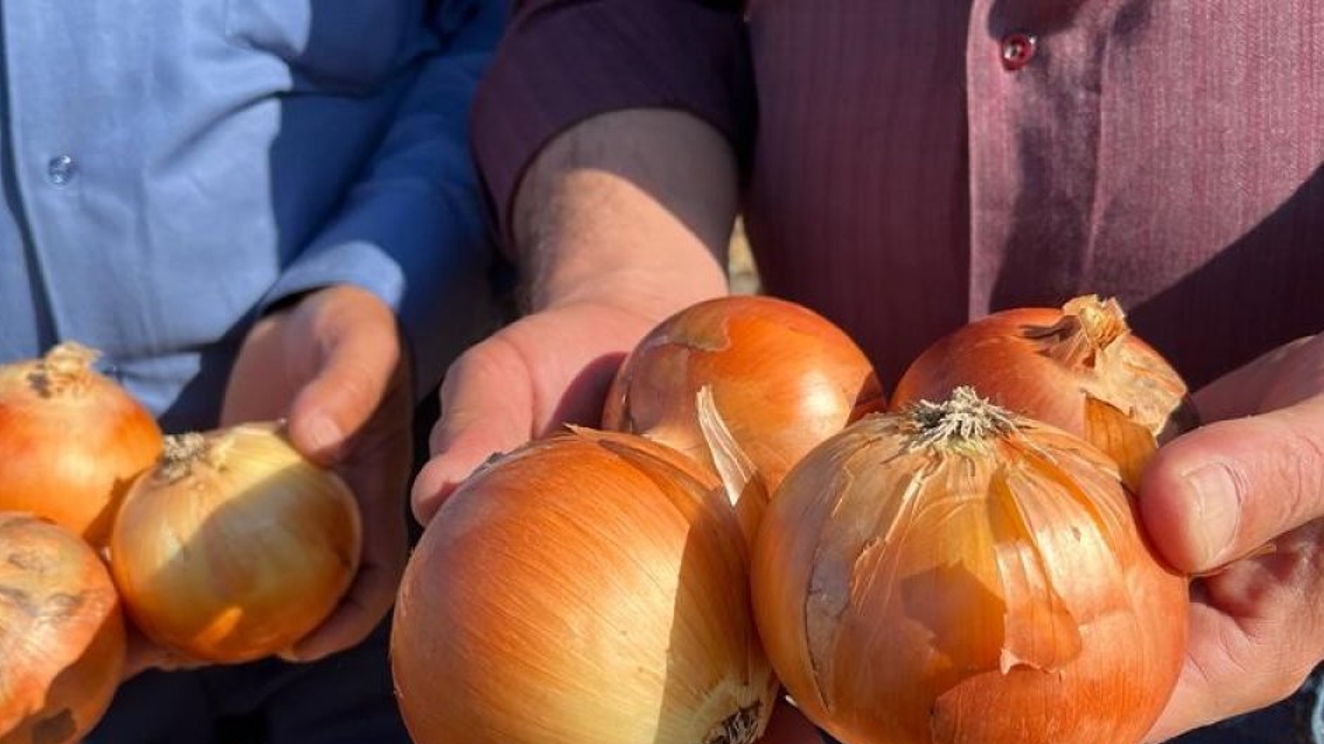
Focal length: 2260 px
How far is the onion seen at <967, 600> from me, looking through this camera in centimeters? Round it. The camera sees the onion seen at <967, 600> at a depth of 56 centimetres.
